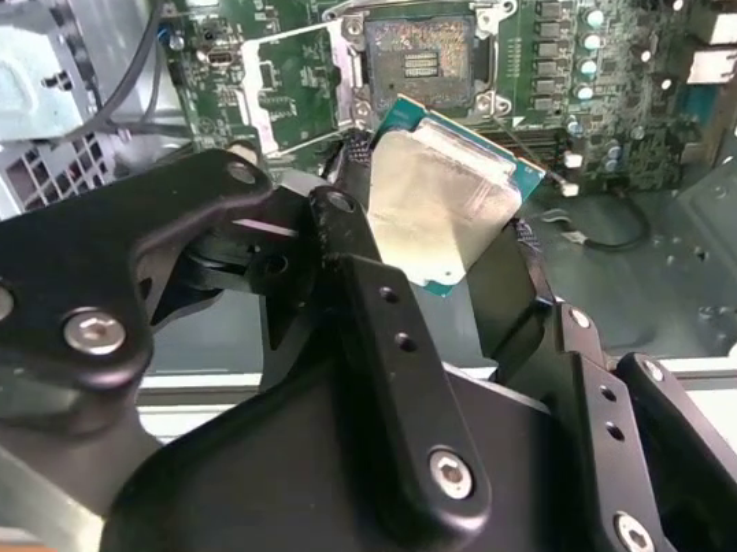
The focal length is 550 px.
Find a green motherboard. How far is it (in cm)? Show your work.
Pixel: (554, 32)
Edge pixels: (166, 52), (734, 52)
Span in pixels = 734 - 166 = 568 px
True span ~ 30.0 cm
Distance from the camera = focal length * true span / span in pixels = 550 * 30.0 / 568 = 29.0 cm
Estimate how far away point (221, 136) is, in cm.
33.3
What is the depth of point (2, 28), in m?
0.218
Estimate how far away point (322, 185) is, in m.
0.123
